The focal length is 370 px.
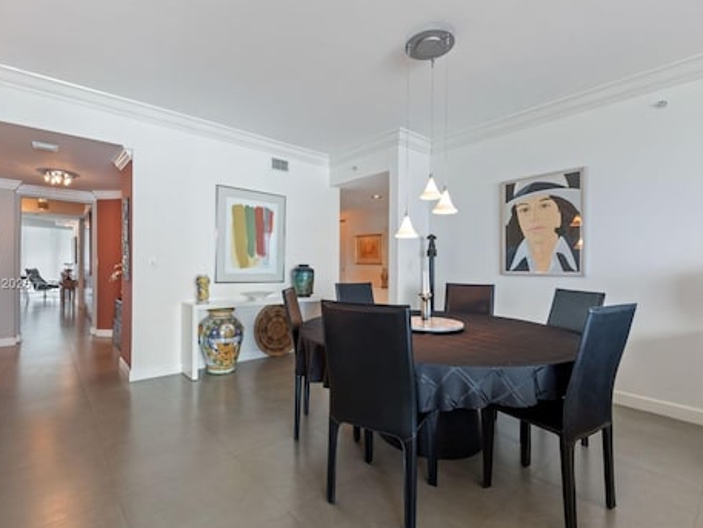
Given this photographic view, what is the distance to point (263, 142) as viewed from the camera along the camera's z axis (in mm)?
4484

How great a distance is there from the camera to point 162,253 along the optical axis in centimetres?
373

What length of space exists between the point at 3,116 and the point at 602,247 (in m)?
5.06

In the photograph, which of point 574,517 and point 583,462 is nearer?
point 574,517

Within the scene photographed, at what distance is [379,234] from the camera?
7810 millimetres

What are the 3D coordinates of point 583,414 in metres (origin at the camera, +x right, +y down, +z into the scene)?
(1.03, 0.68, 1.71)

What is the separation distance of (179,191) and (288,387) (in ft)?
7.60

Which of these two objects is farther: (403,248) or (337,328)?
(403,248)

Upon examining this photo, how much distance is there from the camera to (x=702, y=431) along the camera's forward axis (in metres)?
2.74

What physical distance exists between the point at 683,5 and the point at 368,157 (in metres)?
2.92

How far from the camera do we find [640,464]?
226 cm

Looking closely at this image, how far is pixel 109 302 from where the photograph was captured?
574cm

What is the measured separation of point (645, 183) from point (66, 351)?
6554mm

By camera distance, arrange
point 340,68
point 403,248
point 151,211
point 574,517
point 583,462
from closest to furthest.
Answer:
point 574,517
point 583,462
point 340,68
point 151,211
point 403,248

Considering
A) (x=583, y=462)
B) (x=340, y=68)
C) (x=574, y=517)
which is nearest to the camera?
(x=574, y=517)

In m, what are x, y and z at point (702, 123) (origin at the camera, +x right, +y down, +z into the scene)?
(2.56, -1.01, 3.00)

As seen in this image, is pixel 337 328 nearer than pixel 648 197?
Yes

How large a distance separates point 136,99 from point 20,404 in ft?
9.22

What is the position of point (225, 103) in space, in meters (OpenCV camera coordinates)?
(-1.20, -1.50, 3.53)

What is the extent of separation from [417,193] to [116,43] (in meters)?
3.24

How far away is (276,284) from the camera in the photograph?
4746 mm

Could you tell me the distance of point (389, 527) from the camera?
1616 mm

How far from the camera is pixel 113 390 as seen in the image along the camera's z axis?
3.23 m
